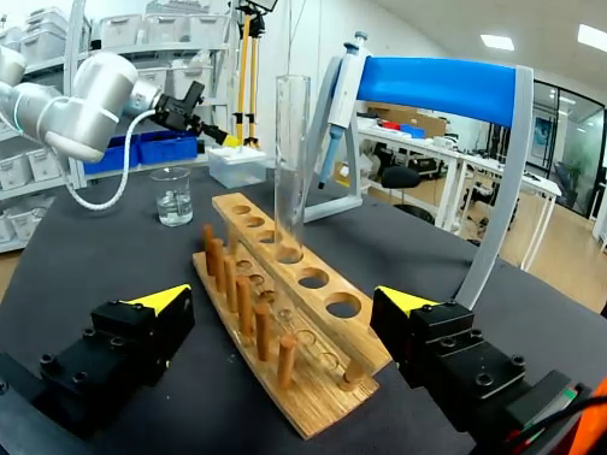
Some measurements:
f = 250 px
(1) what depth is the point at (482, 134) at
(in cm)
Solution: 434.2 cm.
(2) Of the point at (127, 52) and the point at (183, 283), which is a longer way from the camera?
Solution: The point at (127, 52).
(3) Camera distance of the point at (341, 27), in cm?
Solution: 241.0 cm.
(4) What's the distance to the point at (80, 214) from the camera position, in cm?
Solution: 36.3 cm.
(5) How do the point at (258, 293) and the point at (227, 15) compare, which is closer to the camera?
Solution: The point at (258, 293).
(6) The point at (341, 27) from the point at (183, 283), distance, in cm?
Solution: 338.0 cm.
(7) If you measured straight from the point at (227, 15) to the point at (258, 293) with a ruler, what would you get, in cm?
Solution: 193.6 cm.
